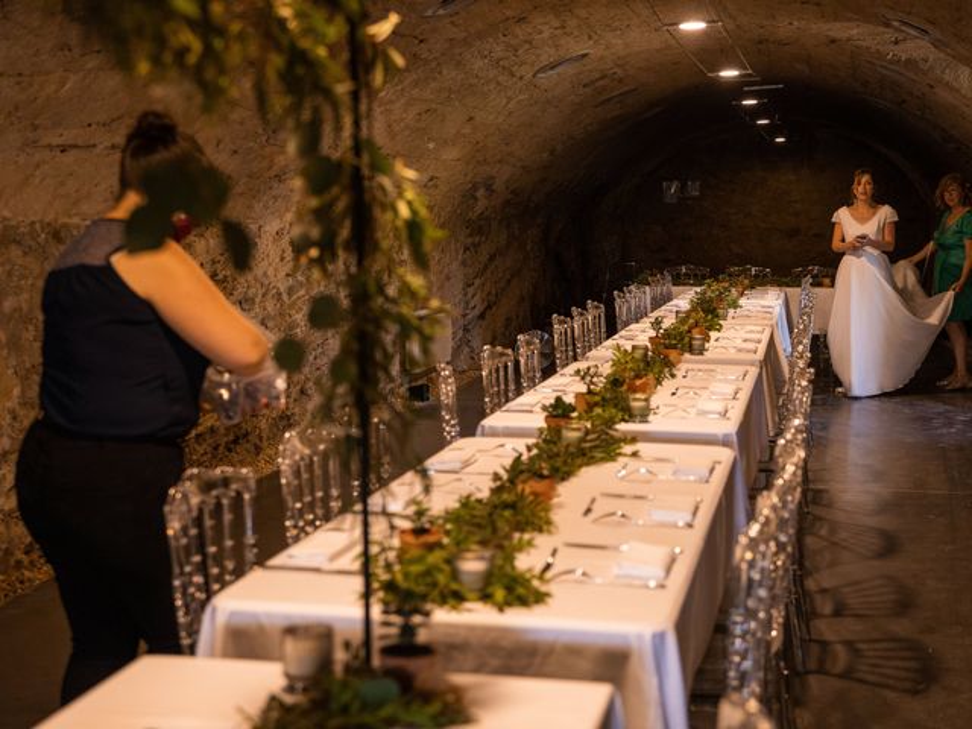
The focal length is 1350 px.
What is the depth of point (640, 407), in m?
5.633
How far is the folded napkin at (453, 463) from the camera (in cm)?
479.1
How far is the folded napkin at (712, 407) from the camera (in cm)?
594.9
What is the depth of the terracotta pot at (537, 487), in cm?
408.4
